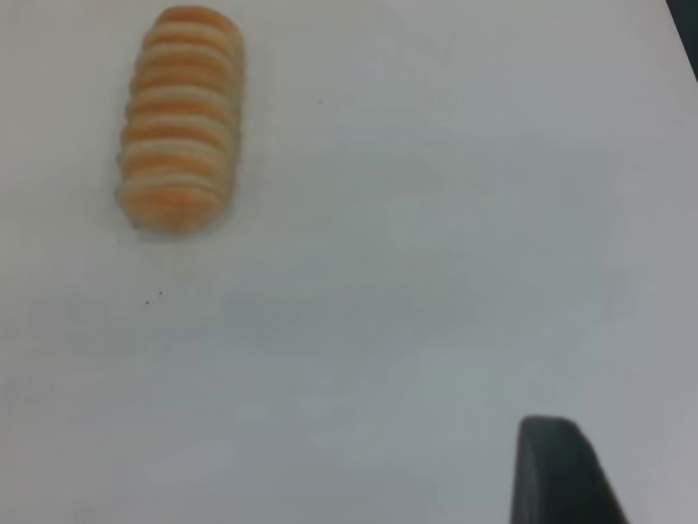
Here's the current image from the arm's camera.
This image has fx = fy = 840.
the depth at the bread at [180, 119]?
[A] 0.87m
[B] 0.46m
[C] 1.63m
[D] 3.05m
B
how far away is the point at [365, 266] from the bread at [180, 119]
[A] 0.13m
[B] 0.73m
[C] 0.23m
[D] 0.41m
A
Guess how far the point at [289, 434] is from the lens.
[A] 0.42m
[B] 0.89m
A
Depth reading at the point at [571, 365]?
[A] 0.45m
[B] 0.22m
A
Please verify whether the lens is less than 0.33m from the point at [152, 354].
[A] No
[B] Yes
A
